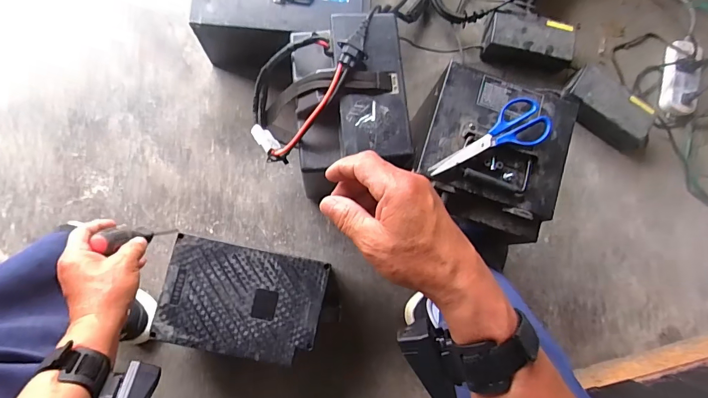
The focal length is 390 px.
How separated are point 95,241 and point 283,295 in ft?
0.957

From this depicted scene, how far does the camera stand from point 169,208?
2.601 ft

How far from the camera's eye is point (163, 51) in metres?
0.839

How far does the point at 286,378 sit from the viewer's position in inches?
30.24

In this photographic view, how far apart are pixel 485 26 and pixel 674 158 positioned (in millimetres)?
527

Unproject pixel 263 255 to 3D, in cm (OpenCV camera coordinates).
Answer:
(-15.2, 9.6, 64.7)

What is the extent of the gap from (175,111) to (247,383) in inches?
22.75

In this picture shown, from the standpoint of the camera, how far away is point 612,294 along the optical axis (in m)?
0.831

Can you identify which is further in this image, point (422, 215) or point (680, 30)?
point (680, 30)

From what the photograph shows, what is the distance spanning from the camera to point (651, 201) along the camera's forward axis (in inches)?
34.70

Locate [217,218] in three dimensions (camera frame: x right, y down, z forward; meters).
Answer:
(-0.283, 0.041, 0.798)

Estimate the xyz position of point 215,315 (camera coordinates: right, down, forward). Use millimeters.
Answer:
(-227, 191, 630)

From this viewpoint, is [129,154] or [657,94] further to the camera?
[657,94]

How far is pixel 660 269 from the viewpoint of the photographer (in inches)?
32.95

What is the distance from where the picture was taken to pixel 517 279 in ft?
2.738

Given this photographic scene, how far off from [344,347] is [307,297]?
200mm

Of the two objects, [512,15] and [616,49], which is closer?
[512,15]

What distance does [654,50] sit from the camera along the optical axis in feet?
2.974

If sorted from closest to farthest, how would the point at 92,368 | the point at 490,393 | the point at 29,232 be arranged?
the point at 490,393, the point at 92,368, the point at 29,232

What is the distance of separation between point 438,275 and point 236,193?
2.019 feet

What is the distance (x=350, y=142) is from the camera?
53.5 centimetres

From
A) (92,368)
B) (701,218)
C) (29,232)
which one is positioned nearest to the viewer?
(92,368)

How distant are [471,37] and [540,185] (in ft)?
1.758
